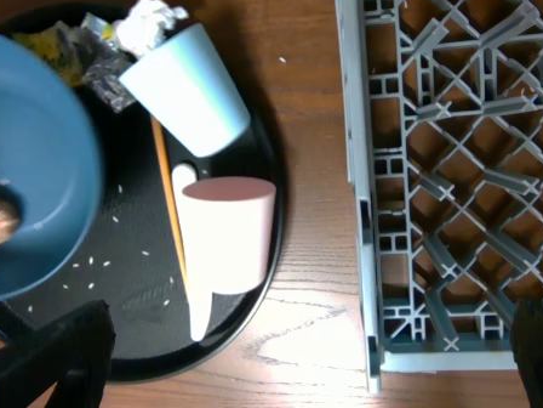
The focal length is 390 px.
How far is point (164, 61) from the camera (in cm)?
29.1
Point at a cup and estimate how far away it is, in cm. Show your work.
Pixel: (178, 81)
Edges: (158, 48), (223, 147)
Span in the image = √((223 - 158)² + (147 - 48)²) = 118 px
True span ≈ 9.0 cm
Distance = focal length × true span / span in the image = 390 × 9.0 / 118 = 29.7 cm
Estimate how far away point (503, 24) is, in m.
0.304
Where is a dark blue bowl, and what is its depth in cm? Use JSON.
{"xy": [9, 122], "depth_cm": 35.8}
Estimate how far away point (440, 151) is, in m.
0.337
